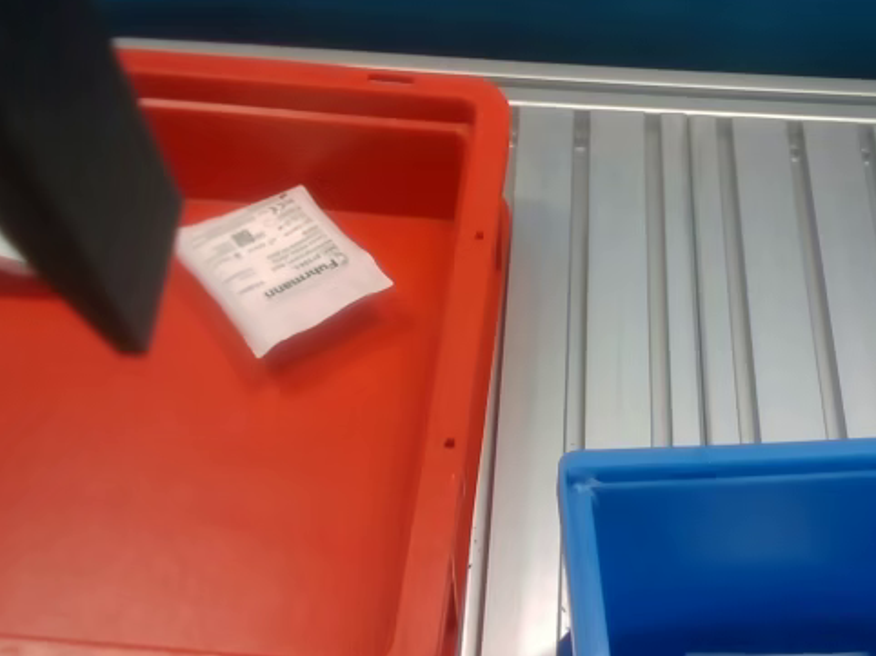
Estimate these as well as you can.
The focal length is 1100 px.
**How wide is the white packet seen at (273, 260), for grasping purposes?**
Around 6.6 cm across.

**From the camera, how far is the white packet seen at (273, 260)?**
I'd say 51.3 cm.

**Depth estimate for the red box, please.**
The red box sits about 46.1 cm away.

